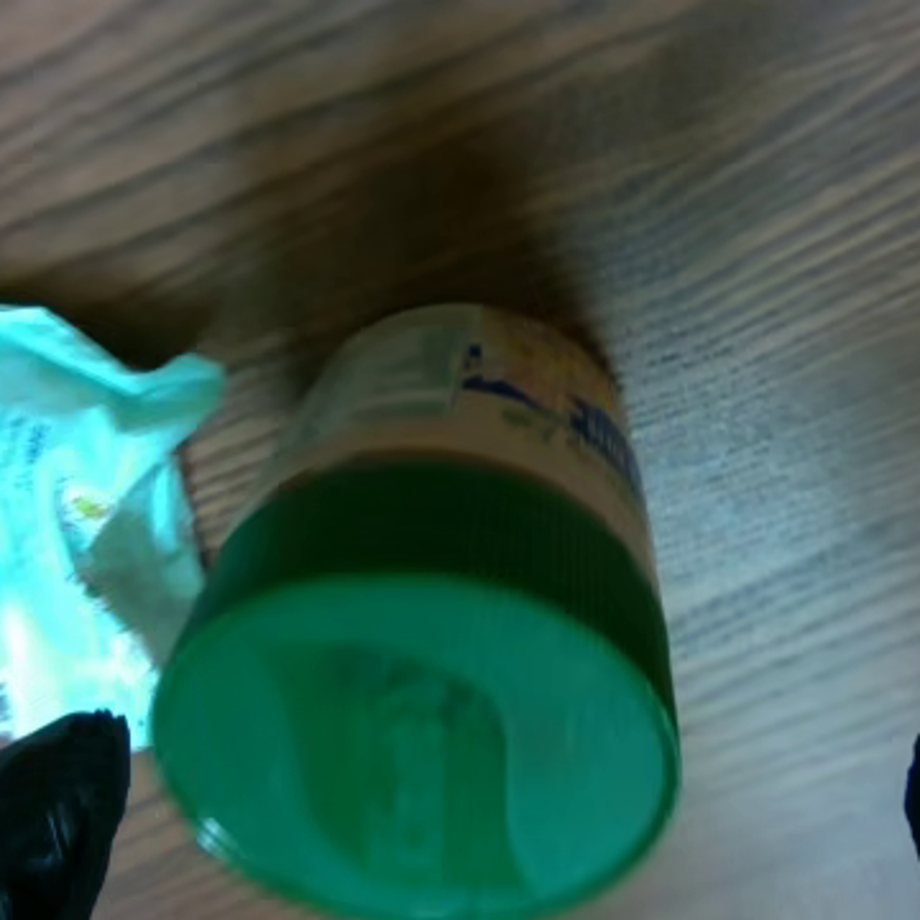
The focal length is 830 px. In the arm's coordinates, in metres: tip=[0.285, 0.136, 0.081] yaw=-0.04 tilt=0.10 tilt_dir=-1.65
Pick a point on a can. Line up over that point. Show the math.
Can: at (412, 719)
Going straight down, the gripper lands at: (515, 731)
Gap right in the image ≈ -0.012 m
Gap up in the image ≈ 0.002 m
Image right, in the arm's axes = (cos(yaw), sin(yaw)) = (cos(-0.04), sin(-0.04)) = (0.999, -0.040)
Image up, in the arm's axes = (-sin(yaw), cos(yaw)) = (0.040, 0.999)
Move = gap right × image right + gap up × image up = -0.012 × (0.999, -0.040) + 0.002 × (0.040, 0.999) = (-0.012, 0.002) m
Target = tip + move = (0.285, 0.136) + (-0.012, 0.002) = (0.273, 0.138) m
Distance to move = √((-0.012)² + 0.002²) = 0.012 m
Lined up before moving (within 0.02 m)? 0.012 < 0.02, so yes
